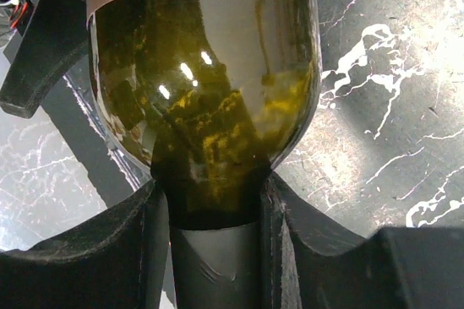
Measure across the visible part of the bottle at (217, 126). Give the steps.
True span ≈ 6.4 cm
Edges: (109, 130), (308, 124)
Apparent span = sqrt((308 - 109)^2 + (130 - 124)^2) = 199 px
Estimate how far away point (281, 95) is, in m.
0.105
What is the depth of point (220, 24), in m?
0.096
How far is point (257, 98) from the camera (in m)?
0.103
